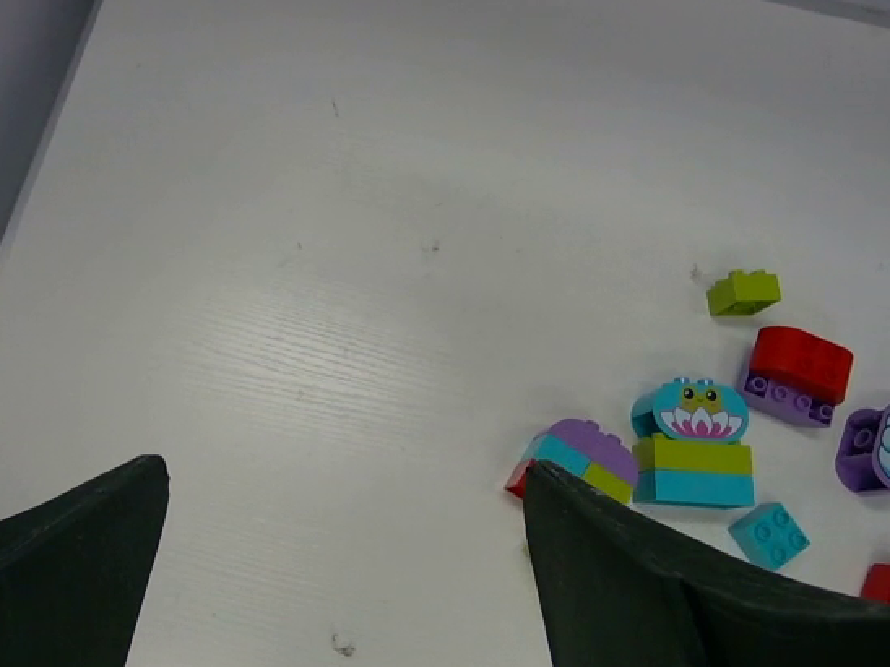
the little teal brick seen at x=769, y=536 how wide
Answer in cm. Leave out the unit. 3.5
